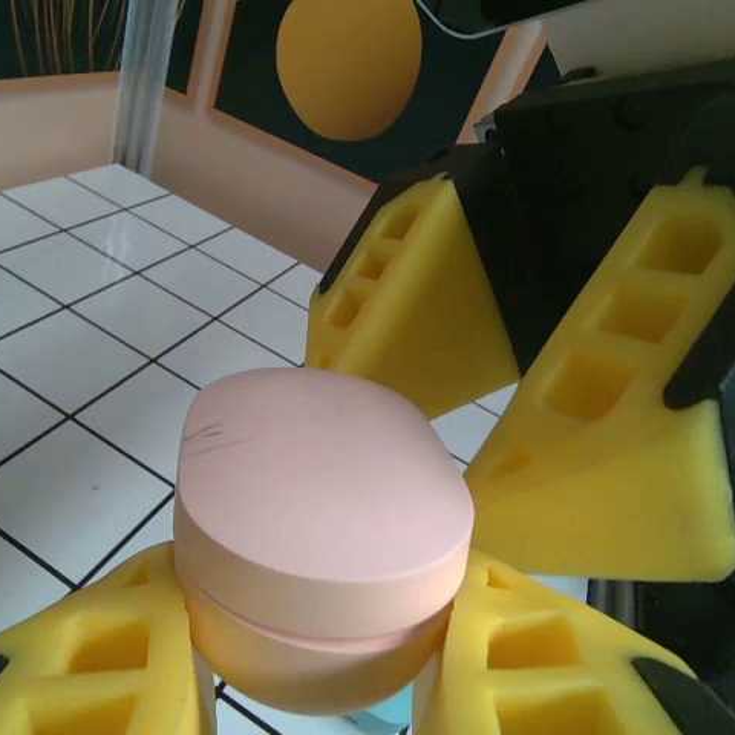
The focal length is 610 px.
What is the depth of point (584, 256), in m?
0.14
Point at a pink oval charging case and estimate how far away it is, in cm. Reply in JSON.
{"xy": [323, 507], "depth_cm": 7.3}
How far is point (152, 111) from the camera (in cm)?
81.2
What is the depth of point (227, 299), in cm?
64.1
